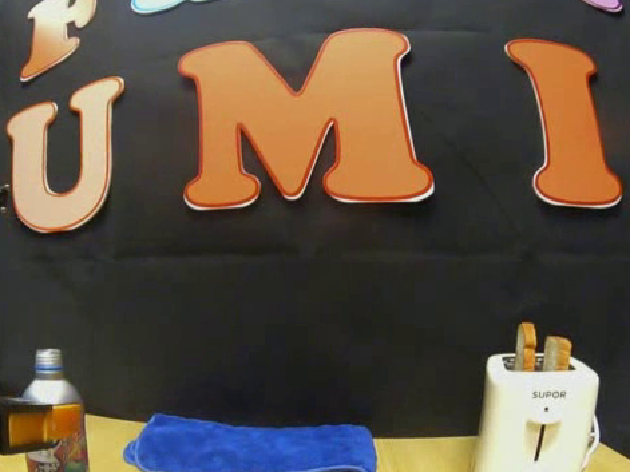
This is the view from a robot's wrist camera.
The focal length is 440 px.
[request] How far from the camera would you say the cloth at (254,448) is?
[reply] 481 mm.
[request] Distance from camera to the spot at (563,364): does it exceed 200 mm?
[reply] Yes.
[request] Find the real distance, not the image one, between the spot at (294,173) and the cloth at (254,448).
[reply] 429 mm.
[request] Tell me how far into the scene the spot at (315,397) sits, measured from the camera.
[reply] 573 mm.
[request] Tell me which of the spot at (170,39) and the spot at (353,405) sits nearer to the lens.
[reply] The spot at (353,405).
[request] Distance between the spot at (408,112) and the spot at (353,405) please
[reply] 480 mm.
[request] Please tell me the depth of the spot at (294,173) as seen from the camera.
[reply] 607 mm.
